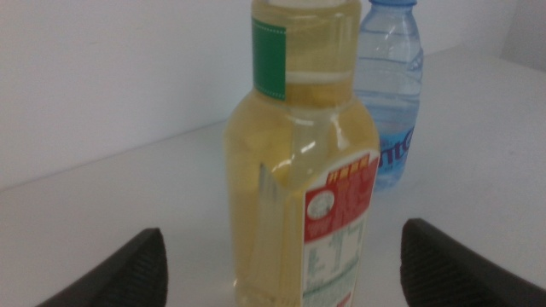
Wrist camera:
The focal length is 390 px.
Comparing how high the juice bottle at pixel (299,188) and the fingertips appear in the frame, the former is higher.
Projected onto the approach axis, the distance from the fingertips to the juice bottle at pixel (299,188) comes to 0.050 m.
